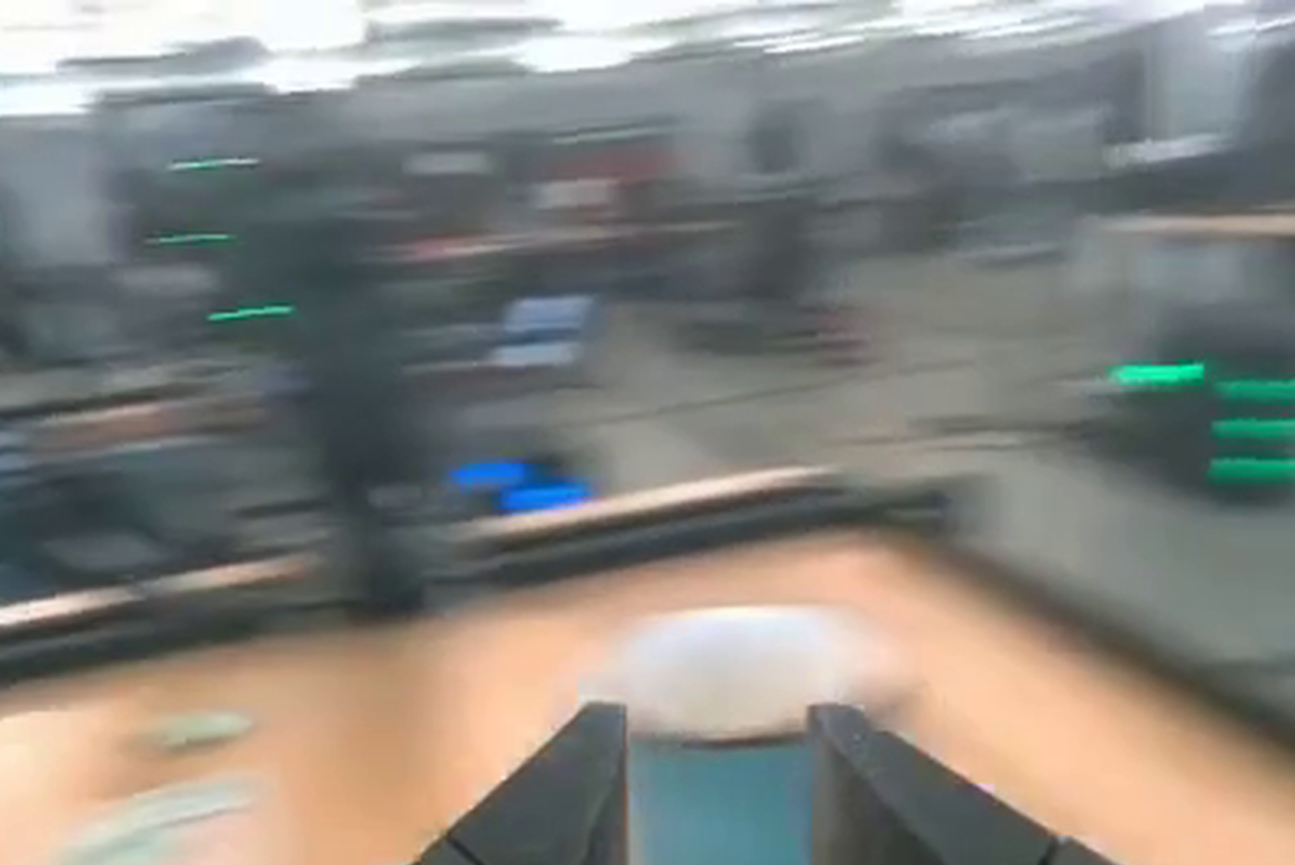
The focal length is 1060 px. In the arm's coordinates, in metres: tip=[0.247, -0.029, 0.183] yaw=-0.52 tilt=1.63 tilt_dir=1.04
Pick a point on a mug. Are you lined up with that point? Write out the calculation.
Mug: pixel (725, 830)
Spot straight below the gripper: below the picture
Offset right in the picture ≈ 0.004 m
Offset up in the picture ≈ 0.161 m
Picture right, in the arm's axes = (cos(yaw), sin(yaw)) = (cos(-0.52), sin(-0.52)) = (0.868, -0.497)
Picture up, in the arm's axes = (-sin(yaw), cos(yaw)) = (0.497, 0.868)
Move = offset right × picture right + offset up × picture up = 0.004 × (0.868, -0.497) + 0.161 × (0.497, 0.868) = (0.083, 0.138) m
New position = tip + move = (0.247, -0.029) + (0.083, 0.138) = (0.330, 0.109) m
Length of the move = √(0.083² + 0.138²) = 0.161 m
Lined up (within 0.02 m)? 0.161 ≥ 0.02, so no
